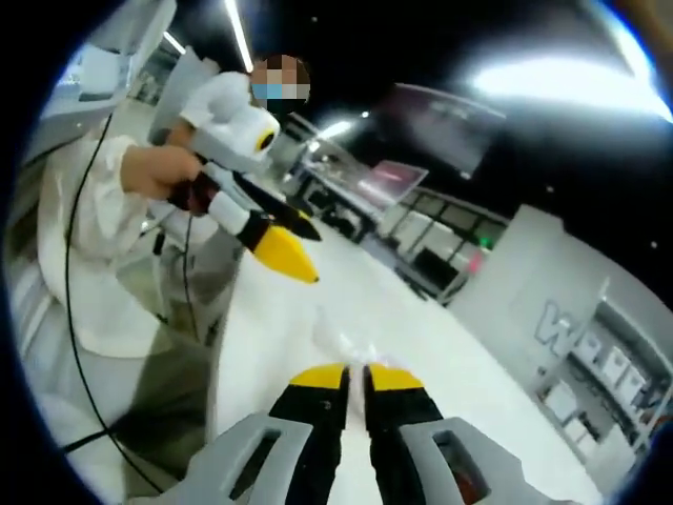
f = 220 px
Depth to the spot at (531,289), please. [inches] 82.4 inches
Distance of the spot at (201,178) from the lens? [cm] 15.7 centimetres
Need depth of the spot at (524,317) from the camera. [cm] 204.2 centimetres
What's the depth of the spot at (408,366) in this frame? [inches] 9.5 inches
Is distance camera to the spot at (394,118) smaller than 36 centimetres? No
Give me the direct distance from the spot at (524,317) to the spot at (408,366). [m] 2.773 metres
